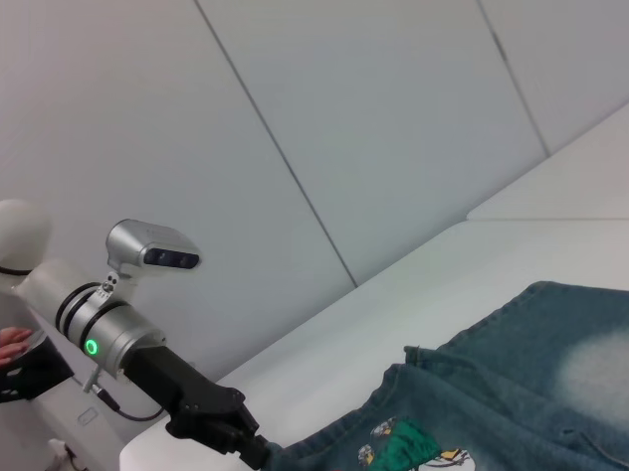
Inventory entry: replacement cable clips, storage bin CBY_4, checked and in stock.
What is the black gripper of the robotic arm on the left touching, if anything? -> The gripper appears to be touching the edge of a blue garment.
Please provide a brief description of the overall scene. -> A robotic arm with a silver camera mounted on it and a black gripper reaches toward a blue denim garment lying on a white surface. The garment has a faded patch and a colourful decoration that includes green. Pale panels form the background.
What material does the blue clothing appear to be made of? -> The clothing appears to be made of denim.
What's the depth of the shorts at 533,393 in this frame? -> 43.7 centimetres
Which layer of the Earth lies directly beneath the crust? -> The mantle
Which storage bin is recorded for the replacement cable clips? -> The recorded storage bin is CBY_4.
